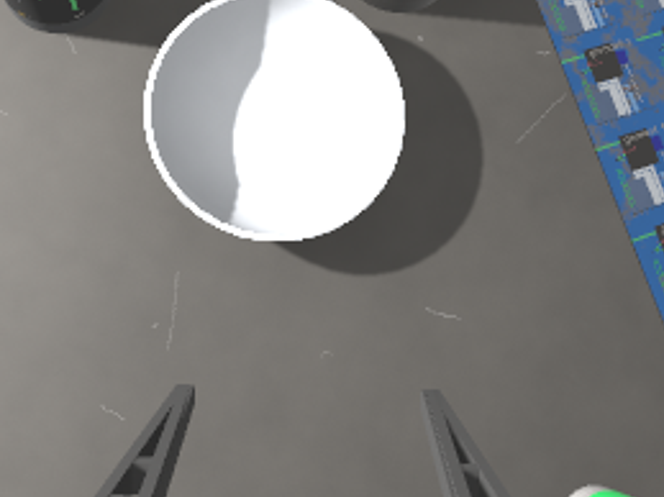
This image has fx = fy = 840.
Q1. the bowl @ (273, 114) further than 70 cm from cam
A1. no

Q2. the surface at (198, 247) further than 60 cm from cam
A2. no

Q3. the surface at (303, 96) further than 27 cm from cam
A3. yes

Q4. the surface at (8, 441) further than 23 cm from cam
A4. yes

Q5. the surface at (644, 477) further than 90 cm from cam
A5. no

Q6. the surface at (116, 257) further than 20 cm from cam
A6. yes

